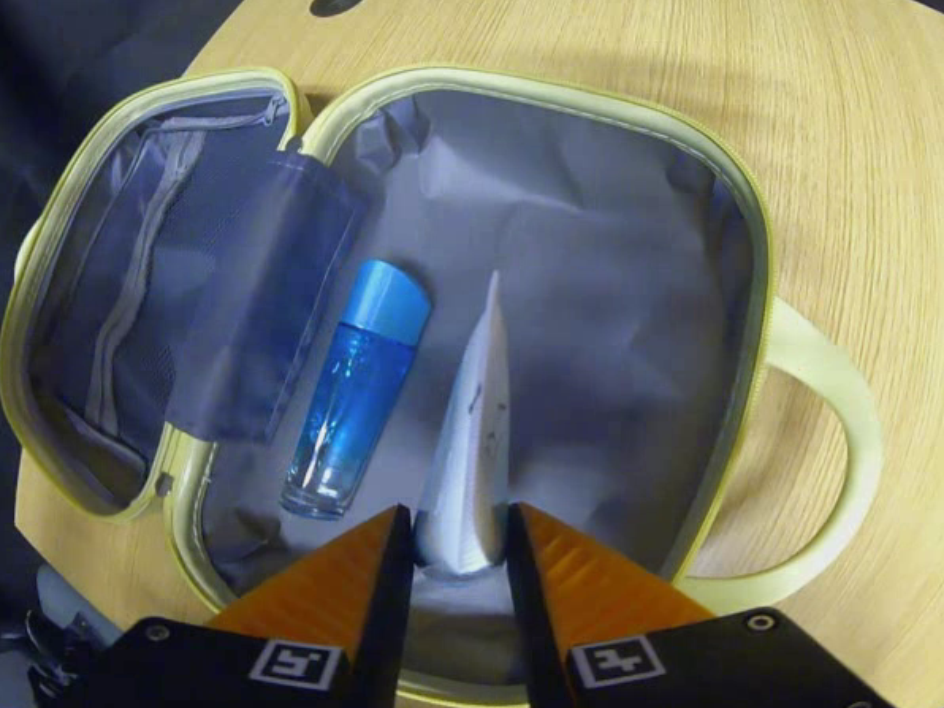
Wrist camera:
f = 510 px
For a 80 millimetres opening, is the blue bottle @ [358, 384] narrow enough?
yes

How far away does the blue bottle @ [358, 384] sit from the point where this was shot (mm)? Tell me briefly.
Approximately 227 millimetres.

